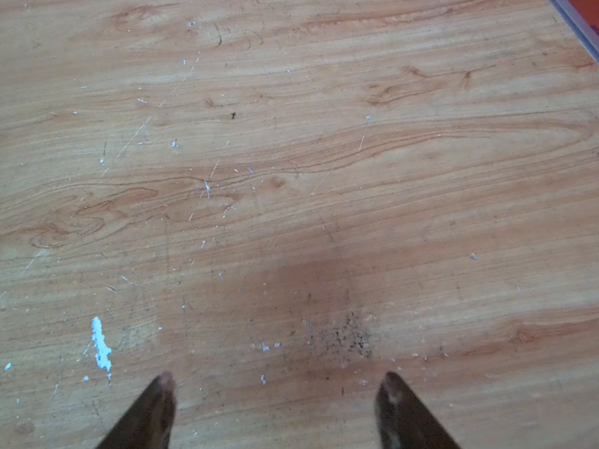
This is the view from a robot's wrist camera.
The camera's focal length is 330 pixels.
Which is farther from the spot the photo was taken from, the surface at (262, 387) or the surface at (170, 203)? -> It would be the surface at (170, 203).
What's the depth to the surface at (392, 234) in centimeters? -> Close to 21.0 cm.
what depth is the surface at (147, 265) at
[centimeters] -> Depth: 19.7 cm.
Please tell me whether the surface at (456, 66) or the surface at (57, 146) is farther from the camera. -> It's the surface at (456, 66).
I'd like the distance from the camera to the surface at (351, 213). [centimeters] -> 21.5 cm or so.
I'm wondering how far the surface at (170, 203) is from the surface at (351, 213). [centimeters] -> It's about 11.7 cm.
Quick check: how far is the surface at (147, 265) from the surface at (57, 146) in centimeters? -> 11.6 cm
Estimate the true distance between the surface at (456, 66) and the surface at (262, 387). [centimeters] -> I'd say 25.7 cm.
